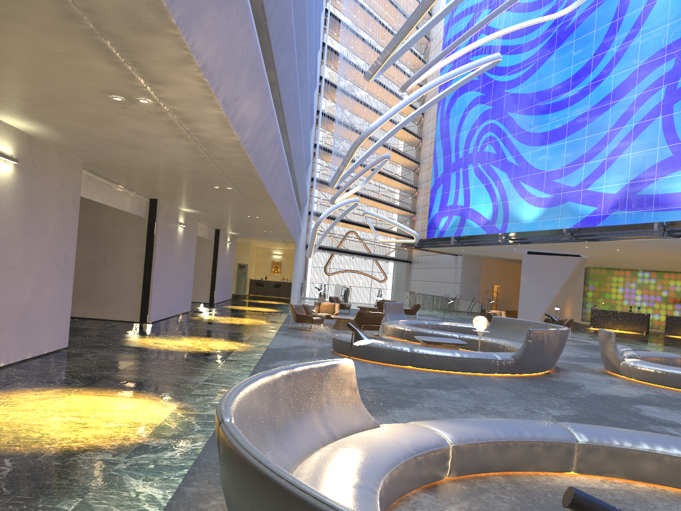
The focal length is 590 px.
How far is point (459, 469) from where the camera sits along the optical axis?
16.8ft

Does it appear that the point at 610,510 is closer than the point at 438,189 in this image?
Yes

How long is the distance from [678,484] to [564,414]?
10.2ft

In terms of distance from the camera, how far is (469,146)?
38098 millimetres

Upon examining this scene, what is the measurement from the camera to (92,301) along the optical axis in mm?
16164

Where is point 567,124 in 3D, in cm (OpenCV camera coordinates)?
(1137, -755, 2950)

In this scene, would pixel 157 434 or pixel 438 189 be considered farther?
pixel 438 189

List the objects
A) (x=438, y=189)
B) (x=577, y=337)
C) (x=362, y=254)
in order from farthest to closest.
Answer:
1. (x=362, y=254)
2. (x=438, y=189)
3. (x=577, y=337)

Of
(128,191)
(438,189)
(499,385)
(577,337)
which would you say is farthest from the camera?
(438,189)

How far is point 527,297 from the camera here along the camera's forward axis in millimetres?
34361

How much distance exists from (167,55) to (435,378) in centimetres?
761

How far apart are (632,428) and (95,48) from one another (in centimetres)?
775

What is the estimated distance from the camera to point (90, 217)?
53.0ft

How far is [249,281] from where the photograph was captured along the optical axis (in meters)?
39.5

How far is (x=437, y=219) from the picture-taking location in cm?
4123

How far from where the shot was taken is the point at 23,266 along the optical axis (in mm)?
8931

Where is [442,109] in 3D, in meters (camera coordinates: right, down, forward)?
(7.25, -11.80, 41.86)

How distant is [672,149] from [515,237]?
855 cm

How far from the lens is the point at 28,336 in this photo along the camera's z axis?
926 centimetres

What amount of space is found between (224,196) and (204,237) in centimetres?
1083

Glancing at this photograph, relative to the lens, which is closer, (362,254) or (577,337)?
(577,337)

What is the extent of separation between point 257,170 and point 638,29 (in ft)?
74.7

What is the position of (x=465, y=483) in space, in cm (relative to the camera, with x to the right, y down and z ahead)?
(109, 181, 514)
